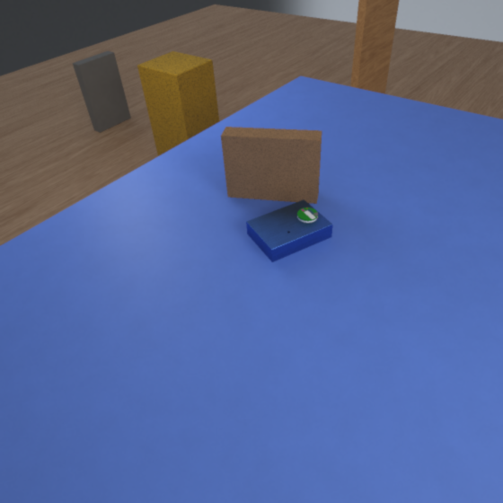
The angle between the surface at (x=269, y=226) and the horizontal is 0°.
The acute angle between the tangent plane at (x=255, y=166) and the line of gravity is 0°.
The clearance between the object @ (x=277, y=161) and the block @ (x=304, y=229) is 1.5 inches.
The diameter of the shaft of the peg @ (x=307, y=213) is 1.8 inches.
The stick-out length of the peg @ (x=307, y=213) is 0.3 inches.
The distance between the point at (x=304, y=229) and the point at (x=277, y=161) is 7.5 inches.
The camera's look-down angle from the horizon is 42°.
